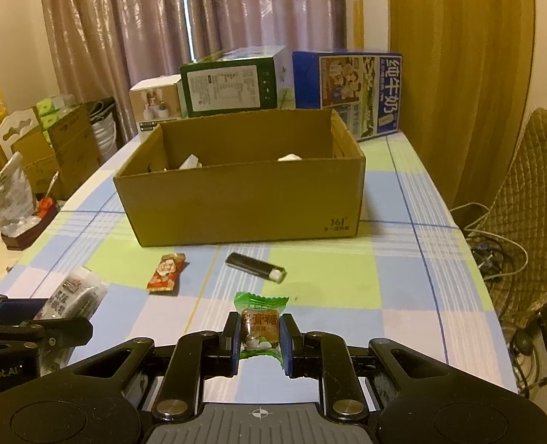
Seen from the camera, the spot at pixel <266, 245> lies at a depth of 17 in.
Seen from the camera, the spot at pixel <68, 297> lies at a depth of 6 in.
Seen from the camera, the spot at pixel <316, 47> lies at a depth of 55 in.
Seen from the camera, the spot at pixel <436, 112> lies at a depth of 30 in.
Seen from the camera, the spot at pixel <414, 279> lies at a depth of 14 in.
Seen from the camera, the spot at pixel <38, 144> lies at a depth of 39 in.
